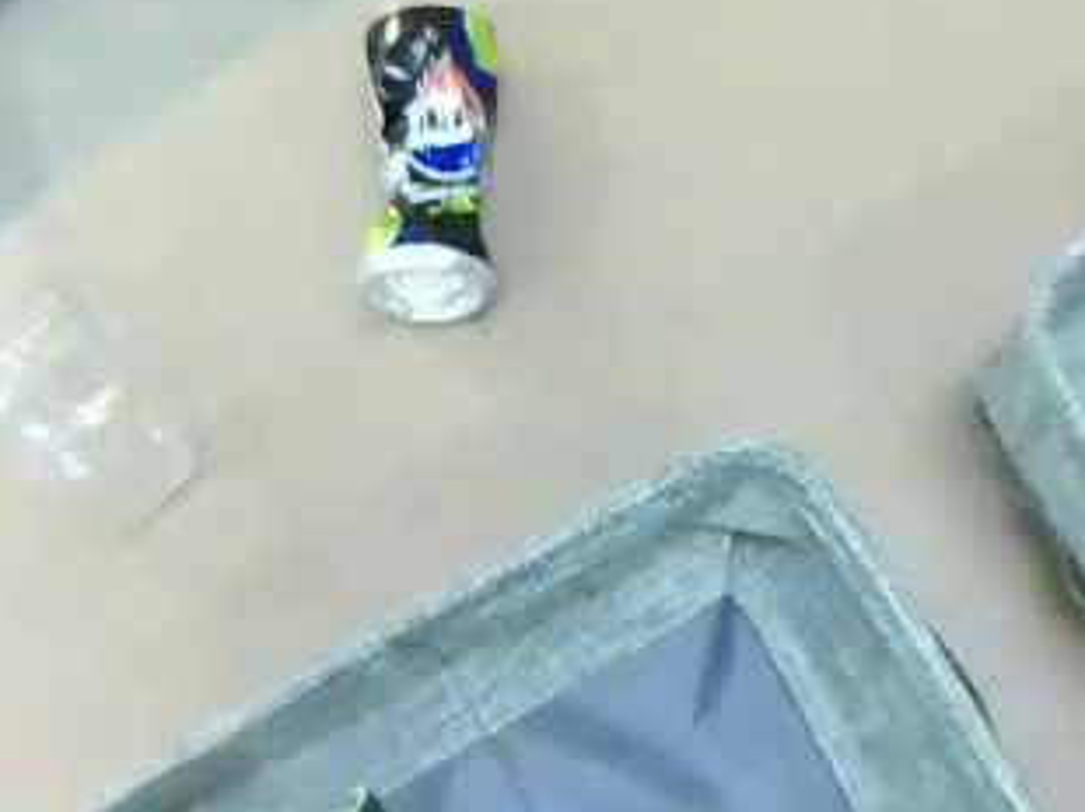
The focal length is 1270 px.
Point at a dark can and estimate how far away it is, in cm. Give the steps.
Pixel: (425, 166)
Opposite edges: (426, 324), (432, 5)
Apparent size = sqrt((432 - 426)^2 + (324 - 5)^2) = 319 px
Actual size ≈ 12.0 cm
Distance from the camera = focal length * actual size / apparent size = 1270 * 12.0 / 319 = 47.8 cm
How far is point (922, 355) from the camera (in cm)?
45.0
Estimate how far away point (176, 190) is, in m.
0.497
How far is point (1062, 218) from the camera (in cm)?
45.5
